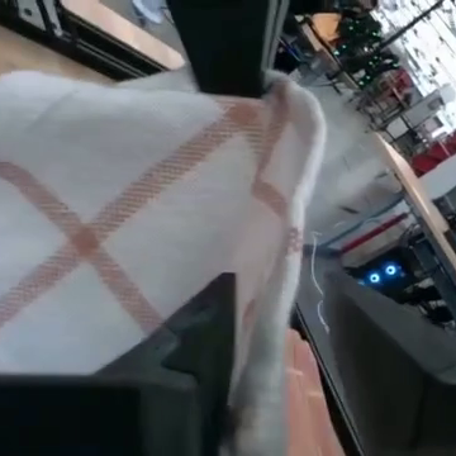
| the cloth located at x=94, y=194 sideways correction | Left by 6 cm. |
| the cloth located at x=94, y=194 up/down from approach axis (gripper frame) | Up by 2 cm. |
| jaw tips to the cloth located at x=94, y=194 forward along the gripper's pointing direction | 3 cm. |
